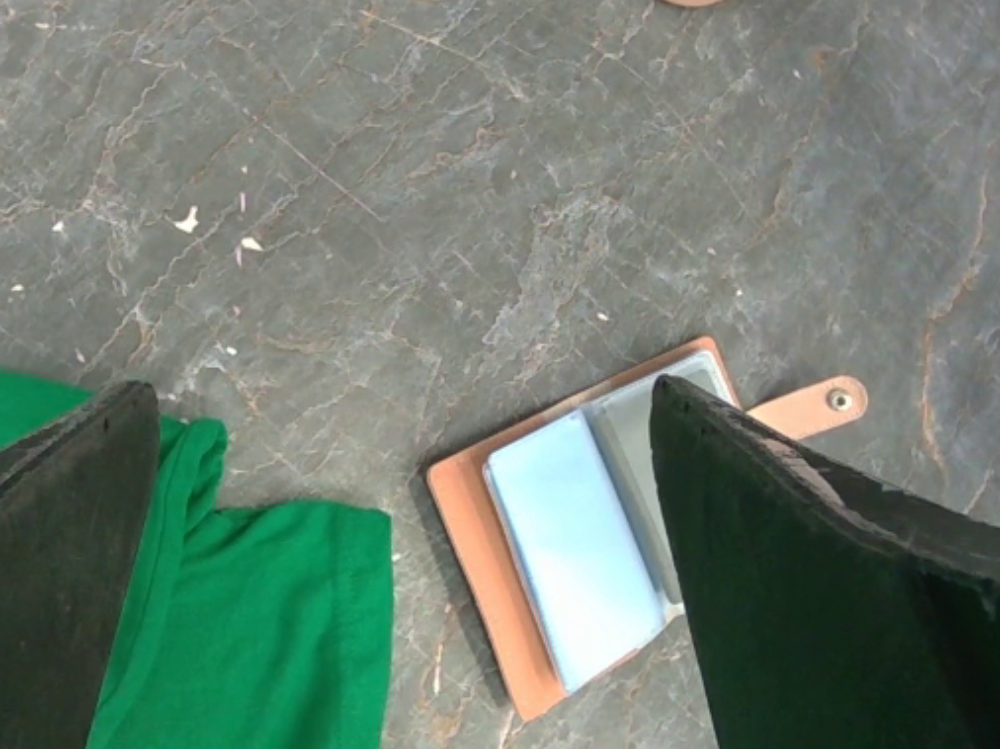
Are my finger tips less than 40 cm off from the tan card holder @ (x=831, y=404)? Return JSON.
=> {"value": true}
